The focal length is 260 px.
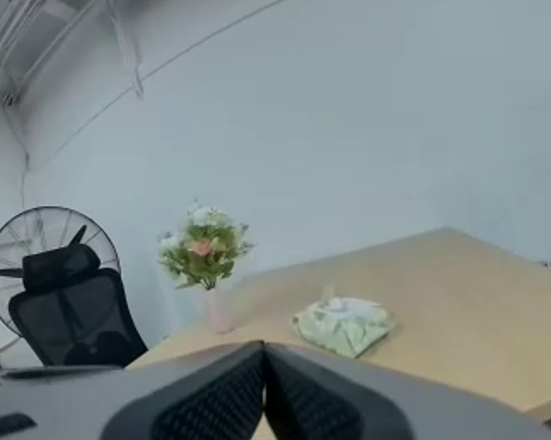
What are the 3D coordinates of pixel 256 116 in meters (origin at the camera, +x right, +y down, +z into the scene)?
(-0.095, -0.526, 1.254)

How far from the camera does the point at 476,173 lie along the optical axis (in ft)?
3.183

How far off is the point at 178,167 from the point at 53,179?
1.484m

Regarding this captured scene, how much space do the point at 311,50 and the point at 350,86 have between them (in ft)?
0.915

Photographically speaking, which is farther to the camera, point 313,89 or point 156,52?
point 156,52

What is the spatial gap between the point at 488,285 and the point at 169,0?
2201mm

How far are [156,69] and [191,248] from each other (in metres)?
1.449

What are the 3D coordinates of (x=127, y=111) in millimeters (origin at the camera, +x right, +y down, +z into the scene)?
(-999, -734, 1519)

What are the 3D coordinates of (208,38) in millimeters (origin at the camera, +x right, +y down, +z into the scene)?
(-386, -1065, 1297)

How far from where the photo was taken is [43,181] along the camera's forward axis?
192.4 centimetres

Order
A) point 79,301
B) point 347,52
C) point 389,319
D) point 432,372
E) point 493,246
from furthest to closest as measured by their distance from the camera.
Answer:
point 347,52, point 79,301, point 493,246, point 389,319, point 432,372

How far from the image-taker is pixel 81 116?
5.507 ft

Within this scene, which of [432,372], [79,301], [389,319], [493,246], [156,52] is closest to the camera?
[432,372]

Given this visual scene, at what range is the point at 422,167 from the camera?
104.4 centimetres

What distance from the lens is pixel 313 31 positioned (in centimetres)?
112.6

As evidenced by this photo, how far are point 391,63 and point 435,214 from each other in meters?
0.722

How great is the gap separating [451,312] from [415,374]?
0.177m

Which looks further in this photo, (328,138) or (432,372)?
(328,138)

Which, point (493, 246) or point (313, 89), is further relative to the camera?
point (313, 89)

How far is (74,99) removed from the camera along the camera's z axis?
1693 mm

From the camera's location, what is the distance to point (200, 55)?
1.323 metres

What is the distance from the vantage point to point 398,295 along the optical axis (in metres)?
0.564

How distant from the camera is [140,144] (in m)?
1.499
